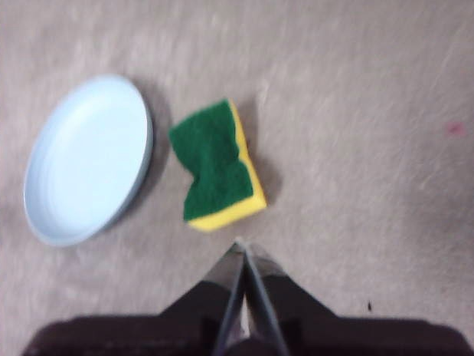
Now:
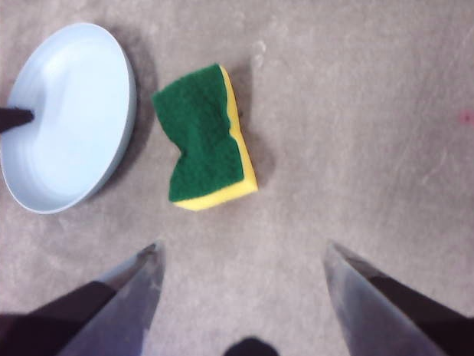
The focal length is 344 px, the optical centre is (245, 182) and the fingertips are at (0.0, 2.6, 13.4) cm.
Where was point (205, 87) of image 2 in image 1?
[216, 119]
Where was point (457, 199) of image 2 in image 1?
[455, 201]
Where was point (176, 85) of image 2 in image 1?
[189, 119]
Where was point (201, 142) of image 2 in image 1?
[213, 165]
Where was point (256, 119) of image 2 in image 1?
[263, 145]
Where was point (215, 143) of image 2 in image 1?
[225, 166]
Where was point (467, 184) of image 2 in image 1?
[462, 186]
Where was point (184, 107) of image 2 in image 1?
[197, 137]
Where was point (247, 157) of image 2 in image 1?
[256, 176]
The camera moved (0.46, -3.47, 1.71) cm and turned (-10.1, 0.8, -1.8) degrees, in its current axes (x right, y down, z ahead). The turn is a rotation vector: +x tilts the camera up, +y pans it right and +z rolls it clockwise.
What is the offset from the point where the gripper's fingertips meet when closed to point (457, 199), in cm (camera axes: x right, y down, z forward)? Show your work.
Same point in image 1: (455, 201)
Lens distortion: small
With the camera's turn undone = (455, 201) rotated by (10.1, -0.8, 1.8) degrees = (450, 147)
Parallax in y = 147 - 199 = -52 px
Pixels from centre = 147 - 182 = -35 px
Depth = (focal length · move down - pixels from centre · move ahead) / parallax = (344 · (-3.47) - (-35) · 1.71) / (-52) = (-1193.68 - (-59.85)) / (-52) = -1133.83 / (-52) = 21.8 cm
Right of the camera ≈ 13.3 cm
Down from the camera ≈ 1.1 cm
From the fingertips = (right, down, depth) - fingertips = (13.3, 1.1, 21.8) - (0.0, 2.6, 13.4) = (13.3, -1.5, 8.4) cm
Would the fingertips close on that exact spot? no
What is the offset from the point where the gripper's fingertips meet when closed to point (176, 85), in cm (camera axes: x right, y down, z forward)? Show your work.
Same point in image 1: (189, 119)
Lens distortion: small
With the camera's turn undone = (189, 119) rotated by (10.1, -0.8, 1.8) degrees = (184, 51)
Parallax in y = 51 - 85 = -34 px
Pixels from centre = 51 - 182 = -131 px
Depth = (focal length · move down - pixels from centre · move ahead) / parallax = (344 · (-3.47) - (-131) · 1.71) / (-34) = (-1193.68 - (-224.01)) / (-34) = -969.67 / (-34) = 28.5 cm
Right of the camera = (x - centre x) · depth / focal length = (176 - 245) · 28.5 / 344 = -5.7 cm
Down from the camera = (y - centre y) · depth / focal length = (85 - 182) · 28.5 / 344 = -8.0 cm
From the fingertips = (right, down, depth) - fingertips = (-5.7, -8.0, 28.5) - (0.0, 2.6, 13.4) = (-5.7, -10.6, 15.1) cm
Would the fingertips close on that exact spot? no
